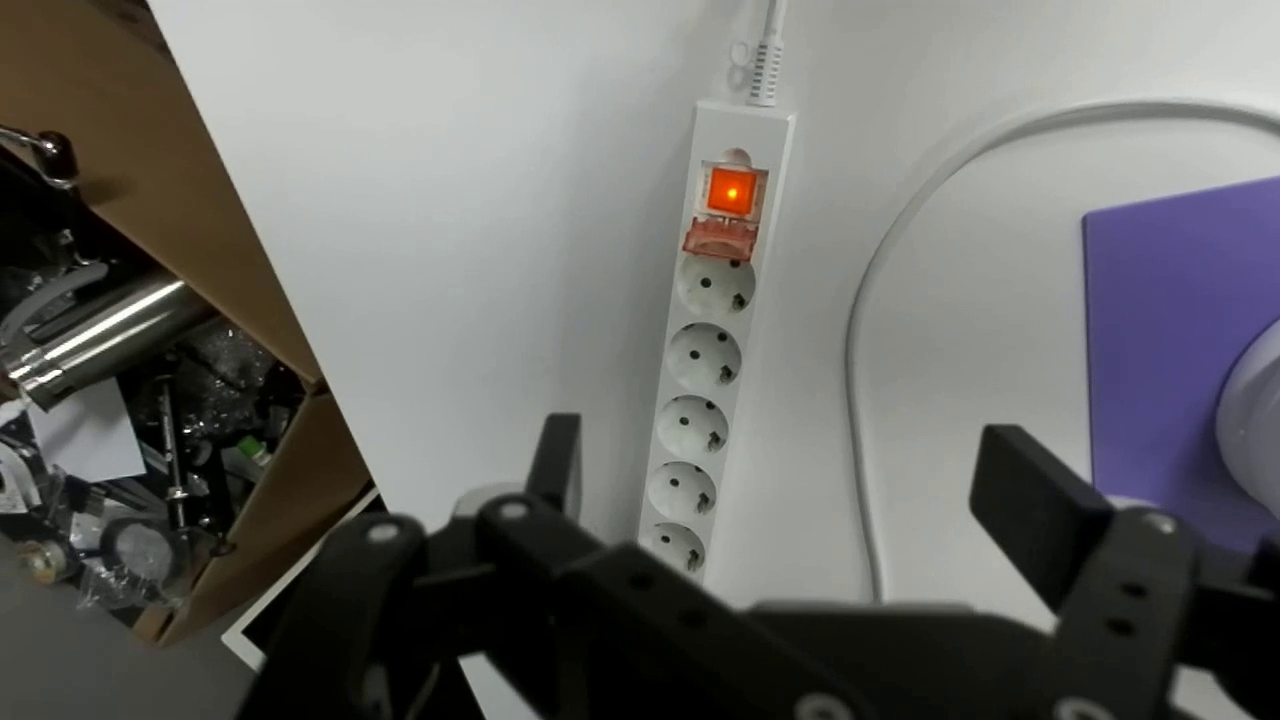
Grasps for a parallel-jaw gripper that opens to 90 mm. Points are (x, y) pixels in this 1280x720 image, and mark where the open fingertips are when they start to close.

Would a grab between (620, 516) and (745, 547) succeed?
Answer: No

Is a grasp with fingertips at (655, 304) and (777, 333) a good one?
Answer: Yes

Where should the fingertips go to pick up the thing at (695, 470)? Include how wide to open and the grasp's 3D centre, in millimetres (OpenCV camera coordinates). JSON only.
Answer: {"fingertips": [[655, 319], [771, 341]], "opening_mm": 65, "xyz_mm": [38, -19, 404]}

